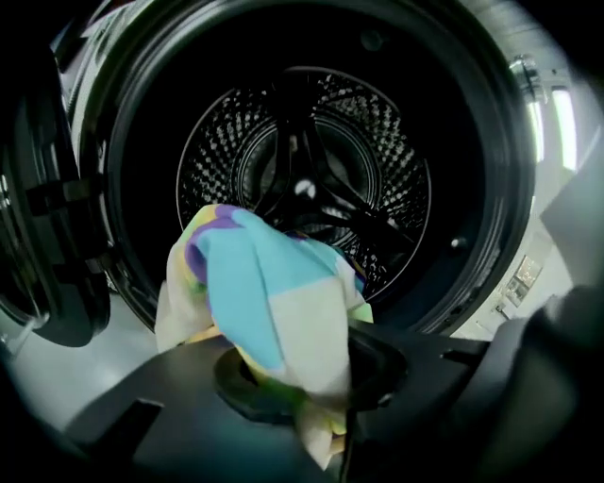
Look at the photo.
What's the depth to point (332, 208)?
approx. 477 millimeters
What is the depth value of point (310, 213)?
approx. 494 millimeters
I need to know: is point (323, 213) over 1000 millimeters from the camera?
no
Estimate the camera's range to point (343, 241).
approx. 518 millimeters
